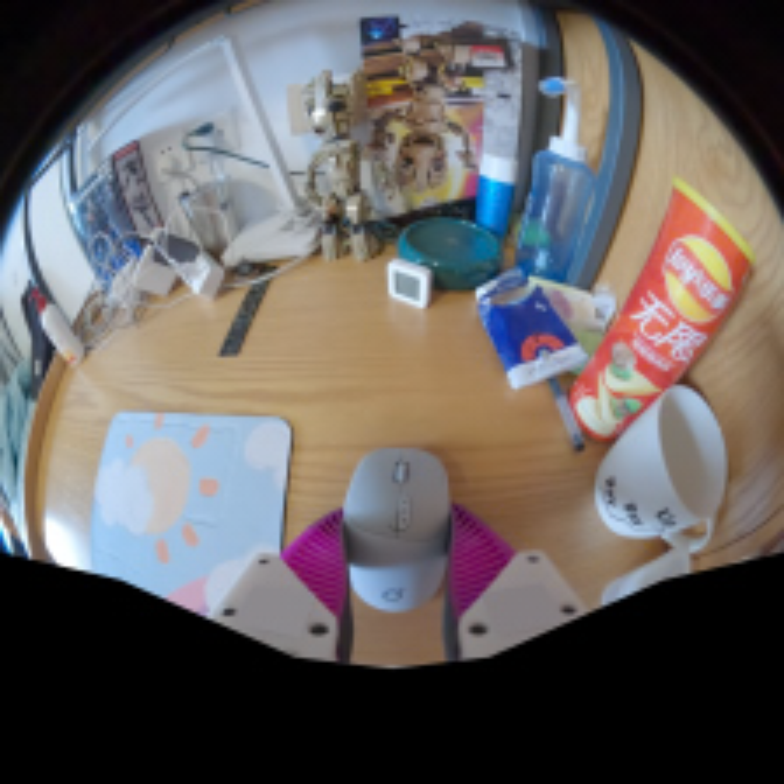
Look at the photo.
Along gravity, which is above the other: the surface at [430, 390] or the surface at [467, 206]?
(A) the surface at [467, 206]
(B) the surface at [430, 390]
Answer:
A
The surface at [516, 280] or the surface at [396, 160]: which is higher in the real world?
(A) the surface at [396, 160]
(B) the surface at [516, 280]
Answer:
A
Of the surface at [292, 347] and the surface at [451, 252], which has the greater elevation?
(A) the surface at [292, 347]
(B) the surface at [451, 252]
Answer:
B
